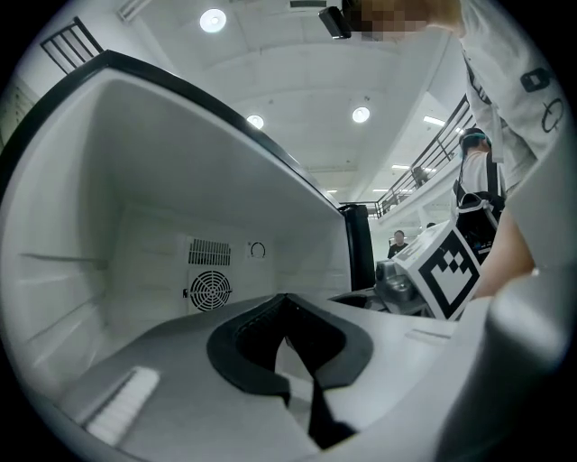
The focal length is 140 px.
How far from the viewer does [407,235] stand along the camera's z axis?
535.1 centimetres

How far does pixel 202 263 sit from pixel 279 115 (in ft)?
18.06

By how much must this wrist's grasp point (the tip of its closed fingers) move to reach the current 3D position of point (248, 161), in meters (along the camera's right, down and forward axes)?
(-0.042, -0.115, 0.009)

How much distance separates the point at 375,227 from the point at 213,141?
6.64 m

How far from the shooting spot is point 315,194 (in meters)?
0.19

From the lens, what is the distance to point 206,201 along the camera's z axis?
185 mm

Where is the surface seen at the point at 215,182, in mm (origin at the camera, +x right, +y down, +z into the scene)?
(-79, -51, 144)

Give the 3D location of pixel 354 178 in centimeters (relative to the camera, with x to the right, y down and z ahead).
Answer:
(407.9, -281.3, 710.0)

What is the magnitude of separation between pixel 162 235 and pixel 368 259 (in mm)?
403

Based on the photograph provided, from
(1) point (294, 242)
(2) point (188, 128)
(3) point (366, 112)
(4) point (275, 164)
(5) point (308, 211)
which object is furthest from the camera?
(3) point (366, 112)

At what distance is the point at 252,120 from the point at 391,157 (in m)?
6.29

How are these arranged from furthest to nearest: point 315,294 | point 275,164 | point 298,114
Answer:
point 298,114, point 315,294, point 275,164

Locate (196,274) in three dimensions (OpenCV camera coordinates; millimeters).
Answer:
(-164, 91, 221)

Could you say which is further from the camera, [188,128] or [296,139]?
[296,139]

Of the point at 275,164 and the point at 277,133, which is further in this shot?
the point at 277,133

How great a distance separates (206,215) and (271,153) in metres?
0.18

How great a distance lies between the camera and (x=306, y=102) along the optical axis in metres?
3.52

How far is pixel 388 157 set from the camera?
486.3 centimetres

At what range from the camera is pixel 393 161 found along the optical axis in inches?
207.87

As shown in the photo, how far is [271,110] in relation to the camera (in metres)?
3.81

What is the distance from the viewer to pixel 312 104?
357.0cm

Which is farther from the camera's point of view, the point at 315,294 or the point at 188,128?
the point at 315,294

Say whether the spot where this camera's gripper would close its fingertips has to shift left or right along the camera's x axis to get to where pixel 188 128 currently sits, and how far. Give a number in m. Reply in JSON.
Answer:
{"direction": "left", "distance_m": 0.081}

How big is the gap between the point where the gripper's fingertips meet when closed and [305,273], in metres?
0.21

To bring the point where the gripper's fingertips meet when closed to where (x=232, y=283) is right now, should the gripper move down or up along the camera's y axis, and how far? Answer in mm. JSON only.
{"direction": "down", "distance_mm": 72}

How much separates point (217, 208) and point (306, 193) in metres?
0.14

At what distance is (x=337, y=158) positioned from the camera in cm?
584.1
